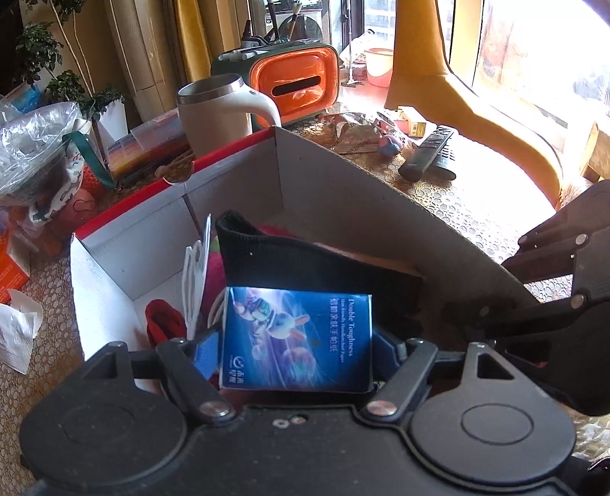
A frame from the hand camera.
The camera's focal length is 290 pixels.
Operator: So the gripper opens to 2.9 cm. Is the small blue pack at column 284, row 340 narrow enough for it?
Options: No | Yes
Robot: No
Operator: Up or down in the image: which way must the white cardboard box at column 274, row 176 move to reach the small blue pack at column 284, row 340?
Options: up | down
Robot: down
Operator: Moving the white cardboard box at column 274, row 176 so it sits at the small blue pack at column 284, row 340: farther from the camera, or closer to the camera?
Options: farther | closer
Robot: closer
